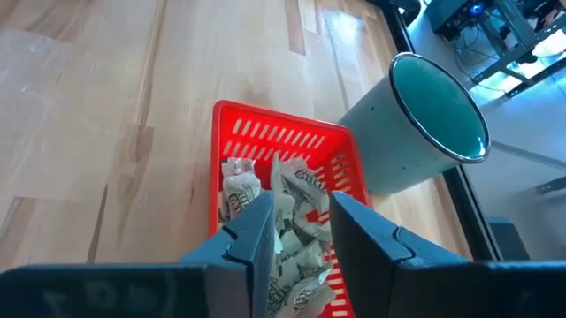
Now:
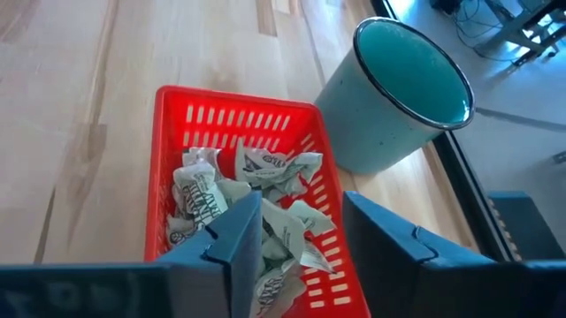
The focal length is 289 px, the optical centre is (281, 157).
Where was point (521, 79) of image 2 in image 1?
[512, 110]
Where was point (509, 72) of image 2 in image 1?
[501, 102]
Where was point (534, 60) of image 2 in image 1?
[525, 92]
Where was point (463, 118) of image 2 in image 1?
[480, 154]
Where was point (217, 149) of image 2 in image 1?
[253, 160]
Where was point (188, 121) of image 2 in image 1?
[234, 133]
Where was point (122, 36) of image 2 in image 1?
[167, 43]
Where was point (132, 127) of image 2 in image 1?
[175, 132]
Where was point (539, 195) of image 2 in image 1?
[522, 223]
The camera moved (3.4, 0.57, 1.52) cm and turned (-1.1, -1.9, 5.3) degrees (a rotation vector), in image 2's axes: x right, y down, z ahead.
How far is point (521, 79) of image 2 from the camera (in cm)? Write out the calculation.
In image 1: (512, 110)
Lens distortion: small
With the camera's turn undone = (512, 110) rotated by (1.1, 1.9, -5.3) degrees = (523, 81)
Shift in x = 523 - 521 = 2 px, too small to triangulate
Estimated depth ≈ 277.7 cm
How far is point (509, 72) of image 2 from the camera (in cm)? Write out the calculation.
In image 1: (501, 102)
Lens distortion: small
With the camera's turn undone = (501, 102) rotated by (1.1, 1.9, -5.3) degrees = (511, 74)
Shift in x = 511 - 509 = 2 px, too small to triangulate
Estimated depth ≈ 277.1 cm
